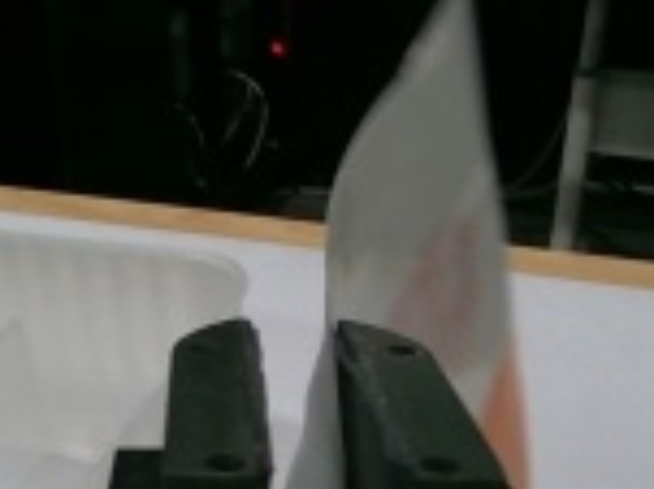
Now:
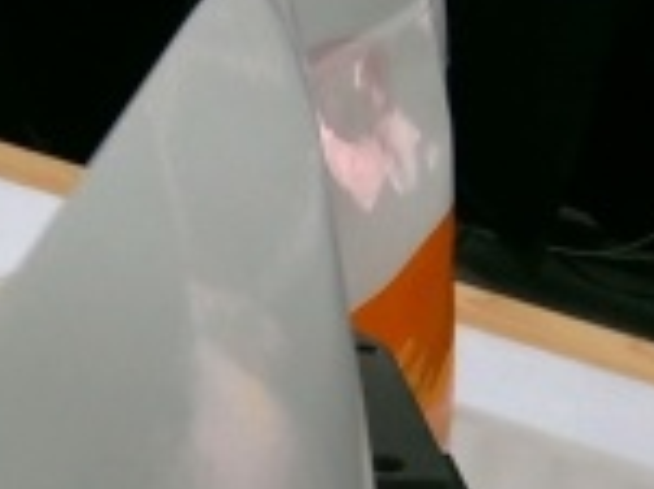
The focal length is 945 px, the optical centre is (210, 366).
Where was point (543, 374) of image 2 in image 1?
[191, 249]
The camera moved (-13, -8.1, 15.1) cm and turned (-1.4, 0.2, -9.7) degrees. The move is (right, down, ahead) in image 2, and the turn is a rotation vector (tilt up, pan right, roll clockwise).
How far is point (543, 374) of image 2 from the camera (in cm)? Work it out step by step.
Same point in image 1: (191, 249)
Lens distortion: small
Corrected for the turn = (191, 249) rotated by (1.4, -0.2, 9.7) degrees = (210, 224)
Disparity in x = 210 - 543 = -333 px
Pixels from centre = 210 - 210 = 0 px
Depth = (focal length * move right - pixels from centre * move ahead) / disparity = (945 * (-13) - 0 * 15.1) / (-333) = (-12285 - 0) / (-333) = -12285 / (-333) = 36.9 cm
